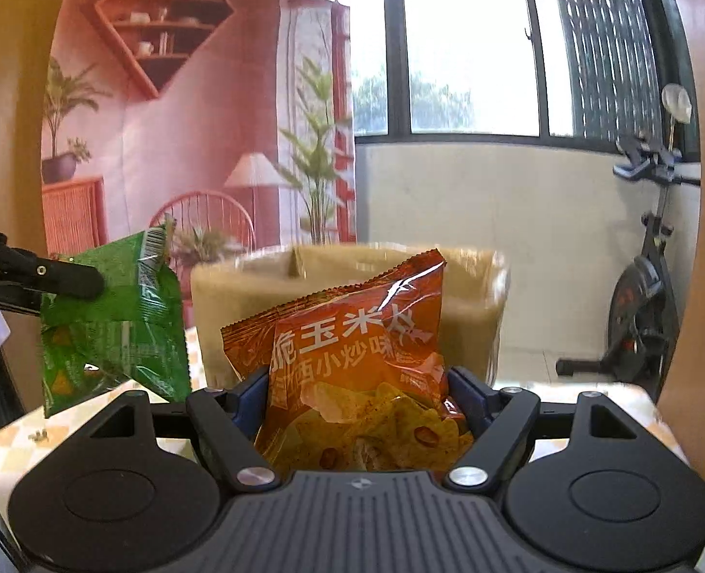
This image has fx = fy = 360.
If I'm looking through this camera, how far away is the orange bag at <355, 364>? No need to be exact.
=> approx. 12 cm
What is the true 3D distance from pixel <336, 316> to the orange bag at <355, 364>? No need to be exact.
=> approx. 2 cm
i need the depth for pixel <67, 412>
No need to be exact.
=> approx. 42 cm
